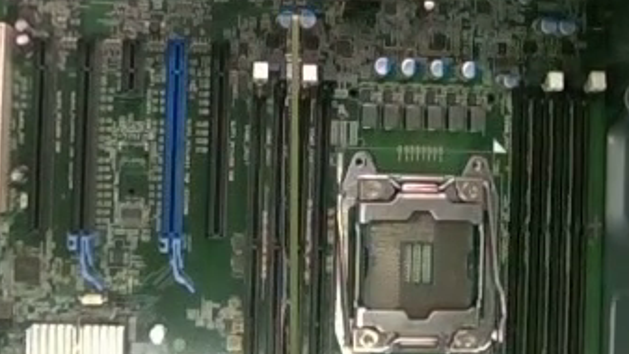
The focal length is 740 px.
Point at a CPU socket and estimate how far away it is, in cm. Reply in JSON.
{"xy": [417, 233], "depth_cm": 34.5}
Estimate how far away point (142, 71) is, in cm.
34.0
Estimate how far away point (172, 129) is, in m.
0.33
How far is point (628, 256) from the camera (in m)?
0.34
